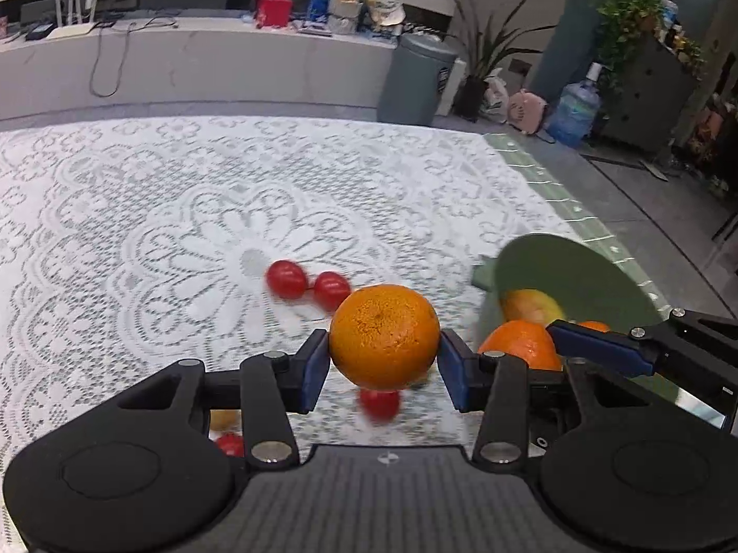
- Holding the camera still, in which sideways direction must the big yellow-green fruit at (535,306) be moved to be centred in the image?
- Left.
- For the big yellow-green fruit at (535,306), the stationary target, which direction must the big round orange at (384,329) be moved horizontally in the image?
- Right.
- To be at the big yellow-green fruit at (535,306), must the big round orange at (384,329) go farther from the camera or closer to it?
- Farther.
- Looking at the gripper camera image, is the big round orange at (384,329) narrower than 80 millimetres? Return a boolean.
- True
